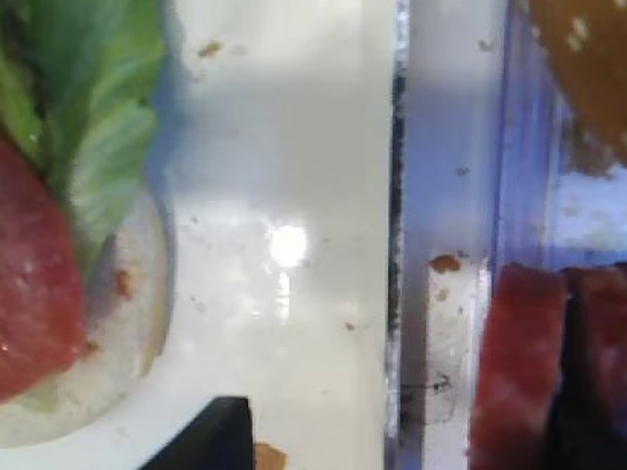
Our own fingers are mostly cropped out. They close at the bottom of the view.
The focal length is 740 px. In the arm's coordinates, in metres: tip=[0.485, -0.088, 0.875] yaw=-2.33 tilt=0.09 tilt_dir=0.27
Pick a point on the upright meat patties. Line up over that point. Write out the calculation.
Upright meat patties: pixel (518, 428)
Going straight down, the gripper lands at: (418, 308)
Gap right in the picture: about 0.019 m
Gap up in the picture: about 0.008 m (measured in the arm's xy plane; from this camera angle, the point appears below the landing spot)
Picture right, in the arm's axes = (cos(yaw), sin(yaw)) = (cos(-2.33), sin(-2.33)) = (-0.688, -0.725)
Picture up, in the arm's axes = (-sin(yaw), cos(yaw)) = (0.725, -0.688)
Move = gap right * picture right + gap up * picture up = 0.019 * (-0.688, -0.725) + 0.008 * (0.725, -0.688) = (-0.007, -0.019) m
Goal = tip + move = (0.485, -0.088) + (-0.007, -0.019) = (0.478, -0.107) m
Distance to move = sqrt((-0.007)^2 + (-0.019)^2) = 0.02025 m
Lined up before the move (within 0.02 m)? 0.02025 >= 0.02, so no
